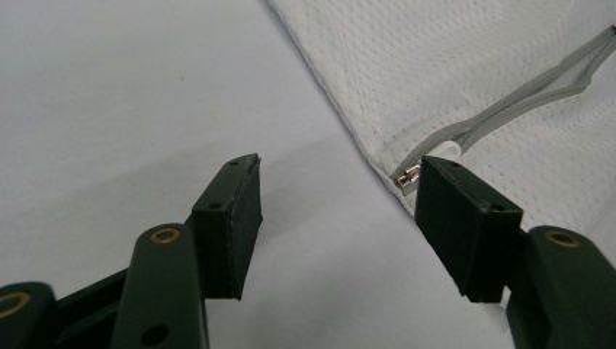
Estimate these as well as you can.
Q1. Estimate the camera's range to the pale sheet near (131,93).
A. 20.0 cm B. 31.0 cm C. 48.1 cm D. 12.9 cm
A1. D.

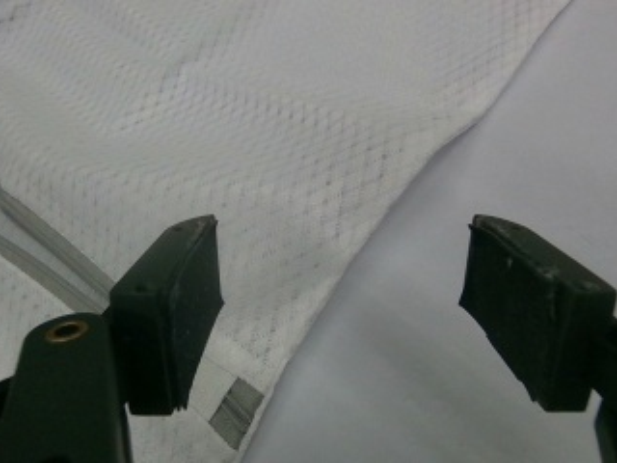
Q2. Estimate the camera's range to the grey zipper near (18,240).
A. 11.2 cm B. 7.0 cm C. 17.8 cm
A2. C.

